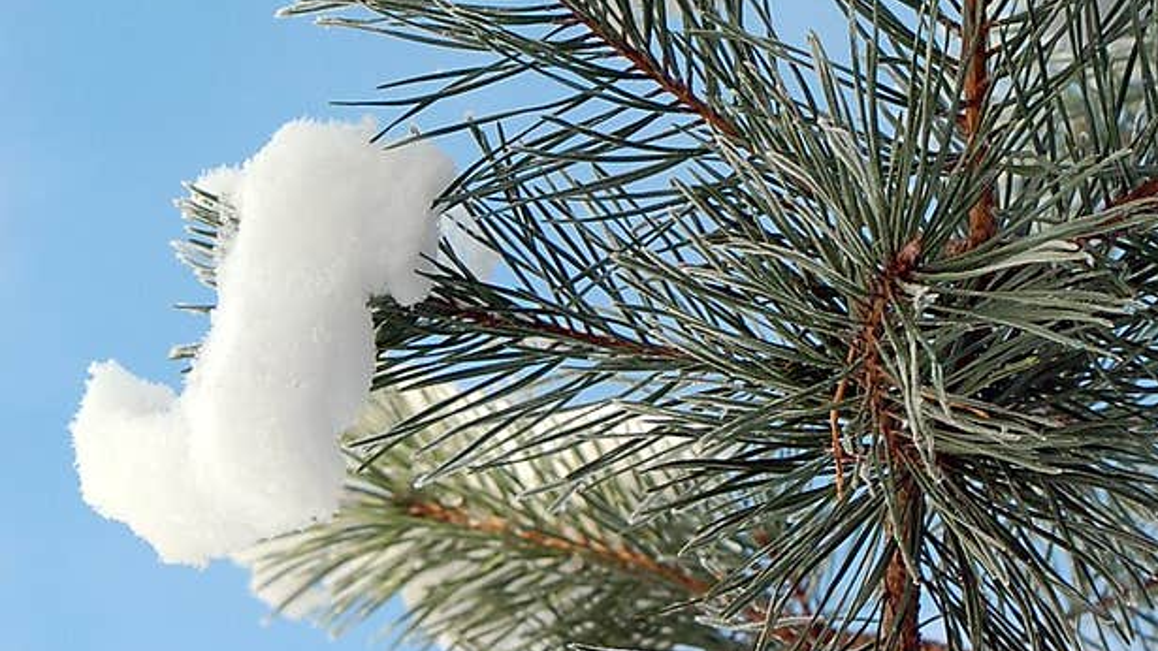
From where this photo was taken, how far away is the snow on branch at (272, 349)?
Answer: The snow on branch at (272, 349) sits 65.1cm from the camera.
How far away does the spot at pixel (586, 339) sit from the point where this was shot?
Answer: Seen from the camera, the spot at pixel (586, 339) lies at a depth of 67.4cm.
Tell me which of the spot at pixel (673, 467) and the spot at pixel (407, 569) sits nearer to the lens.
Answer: Depth-wise, of the spot at pixel (673, 467) and the spot at pixel (407, 569), the nearer is the spot at pixel (673, 467).
